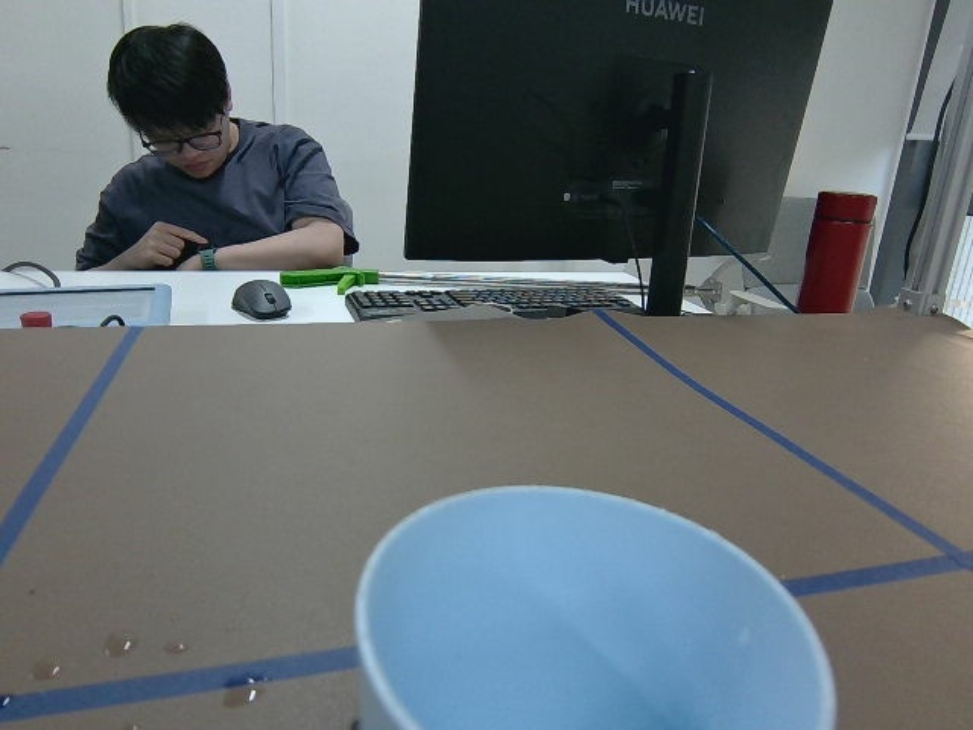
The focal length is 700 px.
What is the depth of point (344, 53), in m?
1.988
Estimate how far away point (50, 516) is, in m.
0.309
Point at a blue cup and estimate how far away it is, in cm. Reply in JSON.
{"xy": [519, 607], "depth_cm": 17.3}
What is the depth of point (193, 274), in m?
1.151
